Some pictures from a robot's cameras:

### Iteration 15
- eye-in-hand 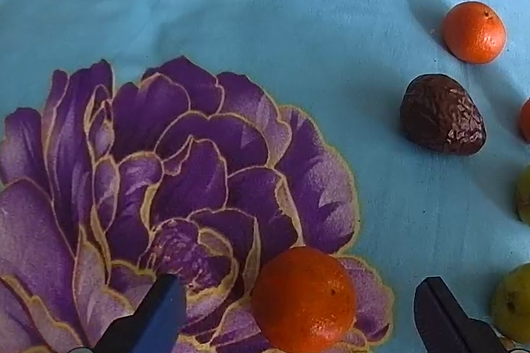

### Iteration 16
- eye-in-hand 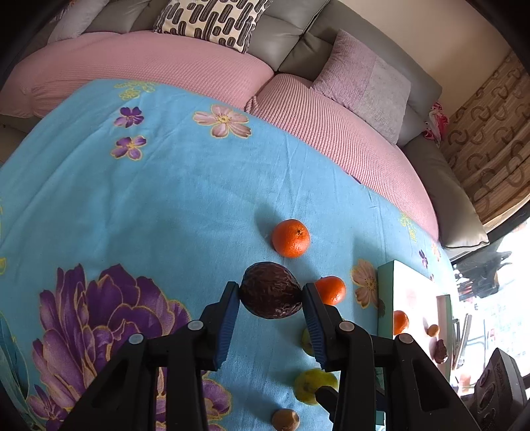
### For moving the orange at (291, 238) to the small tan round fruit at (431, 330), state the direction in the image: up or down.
down

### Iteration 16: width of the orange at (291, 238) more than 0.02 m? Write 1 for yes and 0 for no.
1

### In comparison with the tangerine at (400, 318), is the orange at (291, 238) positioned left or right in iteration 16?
left

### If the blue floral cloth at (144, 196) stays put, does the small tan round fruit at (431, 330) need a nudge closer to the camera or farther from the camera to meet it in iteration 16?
closer

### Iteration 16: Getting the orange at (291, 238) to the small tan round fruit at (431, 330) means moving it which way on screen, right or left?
right

